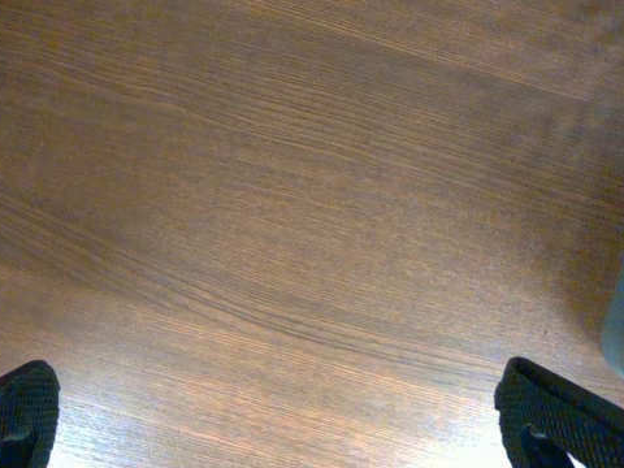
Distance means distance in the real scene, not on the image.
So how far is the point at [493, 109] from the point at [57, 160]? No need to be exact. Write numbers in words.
three hundred eighty-seven millimetres
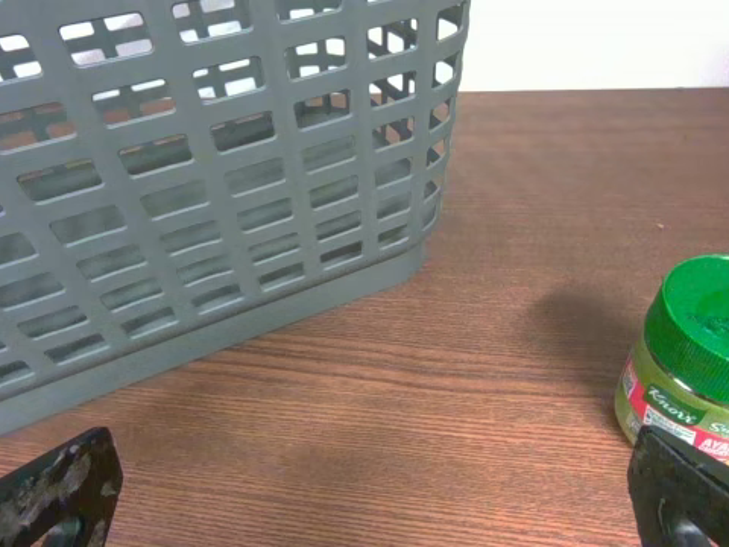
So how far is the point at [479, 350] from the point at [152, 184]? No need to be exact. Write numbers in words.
one hundred ninety-seven millimetres
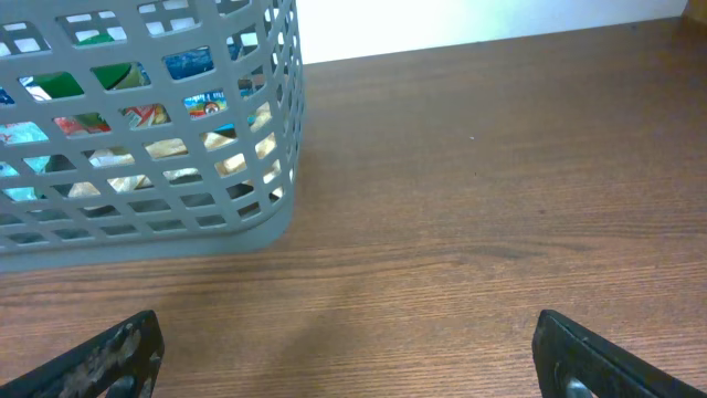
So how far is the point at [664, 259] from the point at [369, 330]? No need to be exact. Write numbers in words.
two hundred twenty millimetres
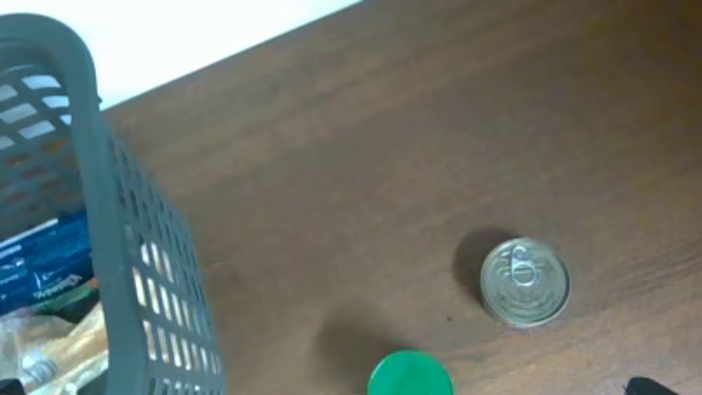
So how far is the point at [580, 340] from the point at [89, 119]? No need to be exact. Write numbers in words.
four hundred thirty-four millimetres
